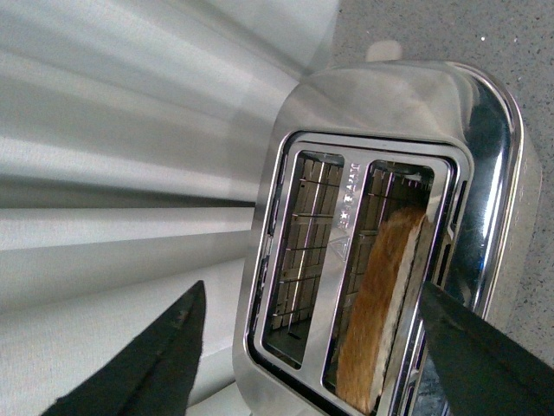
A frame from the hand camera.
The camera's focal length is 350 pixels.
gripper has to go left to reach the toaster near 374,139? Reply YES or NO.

NO

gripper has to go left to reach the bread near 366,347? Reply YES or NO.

NO

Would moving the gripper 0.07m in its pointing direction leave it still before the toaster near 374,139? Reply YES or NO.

YES

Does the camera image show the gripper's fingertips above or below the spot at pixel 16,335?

above

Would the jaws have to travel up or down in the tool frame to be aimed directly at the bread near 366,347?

down

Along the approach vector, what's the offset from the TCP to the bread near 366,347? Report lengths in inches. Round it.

2

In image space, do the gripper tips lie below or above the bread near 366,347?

above

